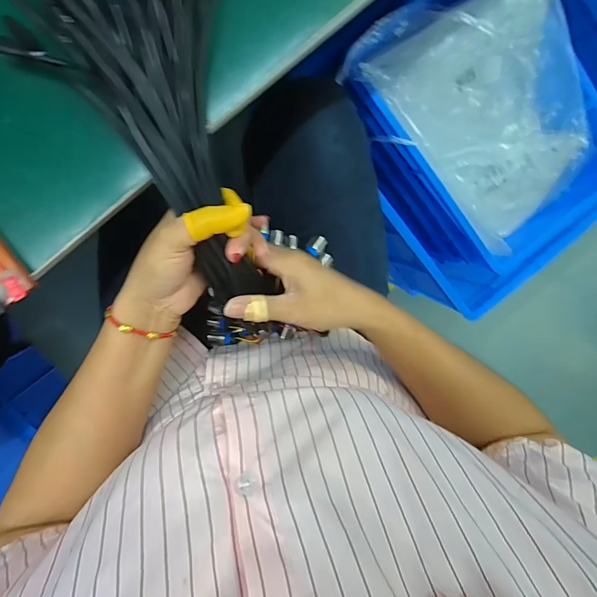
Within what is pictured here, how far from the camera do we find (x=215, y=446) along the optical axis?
0.827 ft

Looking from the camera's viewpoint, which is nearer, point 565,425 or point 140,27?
point 140,27

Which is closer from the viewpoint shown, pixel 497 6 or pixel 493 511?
pixel 493 511

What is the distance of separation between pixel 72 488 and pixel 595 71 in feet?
4.286

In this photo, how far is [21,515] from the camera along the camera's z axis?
30.4 cm

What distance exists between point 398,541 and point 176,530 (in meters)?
0.122

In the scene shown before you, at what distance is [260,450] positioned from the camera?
254mm

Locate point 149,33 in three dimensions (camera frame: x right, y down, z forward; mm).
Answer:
(-111, -196, 237)

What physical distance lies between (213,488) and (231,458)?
0.76 inches

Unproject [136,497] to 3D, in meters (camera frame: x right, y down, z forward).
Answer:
(-0.102, 0.122, 0.235)

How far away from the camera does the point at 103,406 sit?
0.315 metres

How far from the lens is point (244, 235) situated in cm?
29.3

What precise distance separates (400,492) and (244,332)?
0.854 feet

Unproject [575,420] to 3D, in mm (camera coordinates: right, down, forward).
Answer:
(883, 375, 1302)

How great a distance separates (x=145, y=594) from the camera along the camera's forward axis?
19.7 centimetres

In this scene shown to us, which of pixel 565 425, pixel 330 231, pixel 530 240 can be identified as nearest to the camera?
pixel 330 231

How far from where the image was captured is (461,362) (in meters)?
0.374

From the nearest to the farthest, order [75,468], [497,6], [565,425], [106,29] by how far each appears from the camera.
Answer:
[106,29] → [75,468] → [497,6] → [565,425]

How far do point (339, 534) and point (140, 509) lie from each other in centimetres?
11.8

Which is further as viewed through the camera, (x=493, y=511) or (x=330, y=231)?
(x=330, y=231)

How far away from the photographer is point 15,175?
0.372 m

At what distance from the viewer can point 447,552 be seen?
20.7cm

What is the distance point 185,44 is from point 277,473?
309 millimetres
